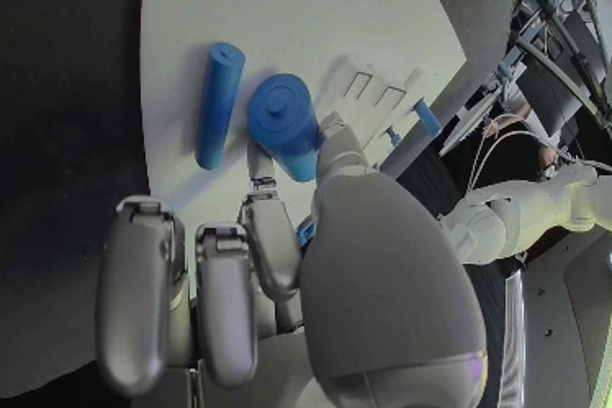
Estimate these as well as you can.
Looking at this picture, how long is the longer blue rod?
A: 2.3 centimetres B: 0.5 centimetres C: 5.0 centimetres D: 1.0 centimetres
C
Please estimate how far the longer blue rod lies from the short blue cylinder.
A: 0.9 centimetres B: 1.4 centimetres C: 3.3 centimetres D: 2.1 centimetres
C
